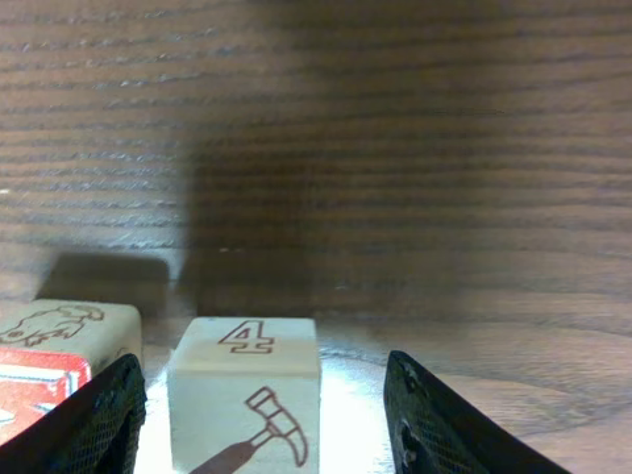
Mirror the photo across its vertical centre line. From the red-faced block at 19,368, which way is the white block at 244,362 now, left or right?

Left.

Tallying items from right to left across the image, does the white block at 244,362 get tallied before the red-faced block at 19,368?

Yes.

